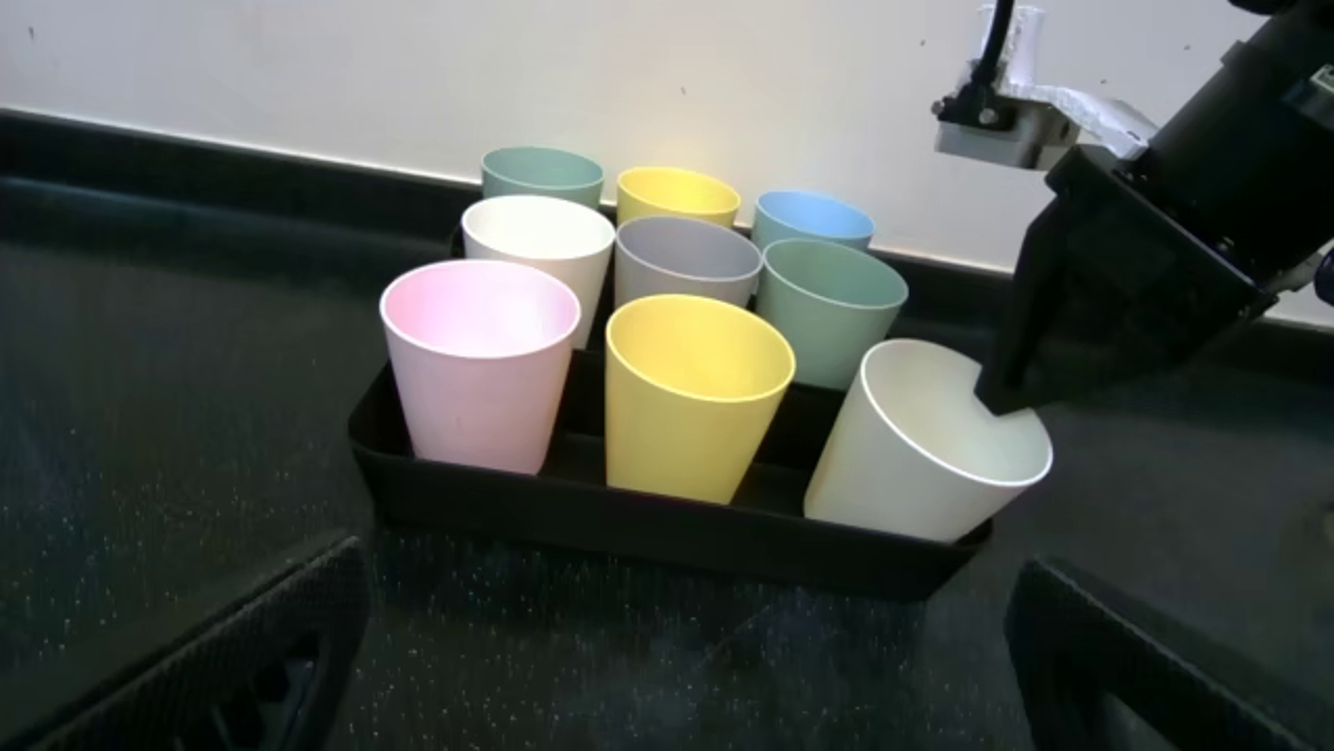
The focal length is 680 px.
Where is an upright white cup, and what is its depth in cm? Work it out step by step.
Position in the image: (538, 228)
Opposite edges: (492, 199), (599, 292)
Size in pixels = √((599 − 492)² + (292 − 199)²) = 142 px
Physical size ≈ 8.0 cm
Distance = focal length × physical size / size in pixels = 680 × 8.0 / 142 = 38.3 cm
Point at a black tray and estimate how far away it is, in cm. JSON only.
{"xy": [624, 522], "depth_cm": 27.8}
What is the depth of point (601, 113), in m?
0.488
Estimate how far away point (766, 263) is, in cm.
36.0
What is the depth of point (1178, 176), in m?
0.193
